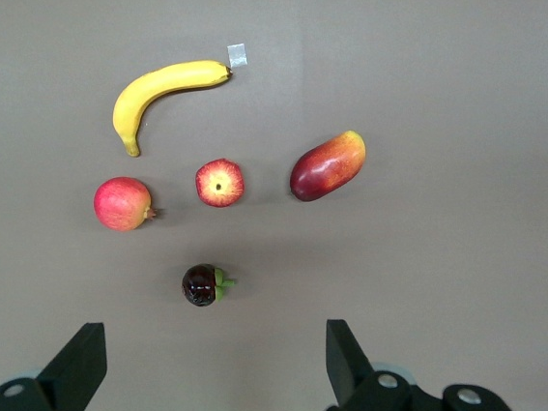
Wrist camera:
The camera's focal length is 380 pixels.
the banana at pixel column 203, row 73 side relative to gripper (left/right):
Left
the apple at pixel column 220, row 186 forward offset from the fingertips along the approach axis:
34 cm
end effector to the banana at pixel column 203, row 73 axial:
36 cm
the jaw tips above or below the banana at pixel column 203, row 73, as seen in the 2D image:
Below
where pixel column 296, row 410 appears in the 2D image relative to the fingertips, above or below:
Below
